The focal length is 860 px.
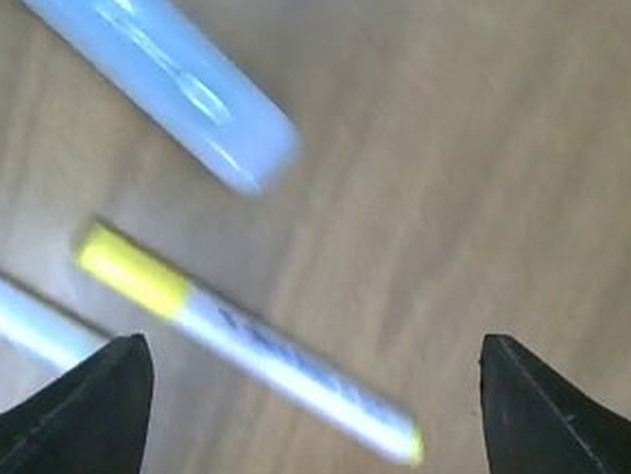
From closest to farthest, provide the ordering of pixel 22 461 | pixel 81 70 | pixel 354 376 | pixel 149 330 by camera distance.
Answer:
pixel 22 461 < pixel 81 70 < pixel 149 330 < pixel 354 376

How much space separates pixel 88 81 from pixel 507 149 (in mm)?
120

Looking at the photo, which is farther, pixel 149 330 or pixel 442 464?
pixel 442 464

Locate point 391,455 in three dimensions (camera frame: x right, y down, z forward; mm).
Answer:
(25, 71, 277)

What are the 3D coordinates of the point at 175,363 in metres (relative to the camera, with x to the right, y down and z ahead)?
(-0.040, 0.036, 0.247)

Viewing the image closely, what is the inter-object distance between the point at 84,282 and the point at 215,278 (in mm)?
35

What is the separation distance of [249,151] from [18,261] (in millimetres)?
67

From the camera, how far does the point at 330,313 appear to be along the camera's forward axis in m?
0.255

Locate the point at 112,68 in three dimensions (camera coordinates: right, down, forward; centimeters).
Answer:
(-4.8, -4.0, 20.5)

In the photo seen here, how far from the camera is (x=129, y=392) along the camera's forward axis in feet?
0.443

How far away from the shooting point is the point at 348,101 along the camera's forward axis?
0.773ft

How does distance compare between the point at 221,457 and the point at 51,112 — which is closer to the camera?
the point at 51,112

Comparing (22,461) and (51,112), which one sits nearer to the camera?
(22,461)

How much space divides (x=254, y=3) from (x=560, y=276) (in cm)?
13.0

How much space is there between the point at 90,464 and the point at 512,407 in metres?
0.058

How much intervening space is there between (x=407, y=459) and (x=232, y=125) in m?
0.130

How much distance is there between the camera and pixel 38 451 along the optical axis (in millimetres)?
97

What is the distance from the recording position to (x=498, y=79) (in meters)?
0.246

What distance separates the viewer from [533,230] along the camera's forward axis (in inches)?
10.43

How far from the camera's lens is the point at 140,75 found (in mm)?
206

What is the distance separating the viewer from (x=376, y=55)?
0.234 metres

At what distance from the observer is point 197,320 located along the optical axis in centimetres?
23.5

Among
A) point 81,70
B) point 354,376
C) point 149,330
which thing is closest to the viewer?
point 81,70
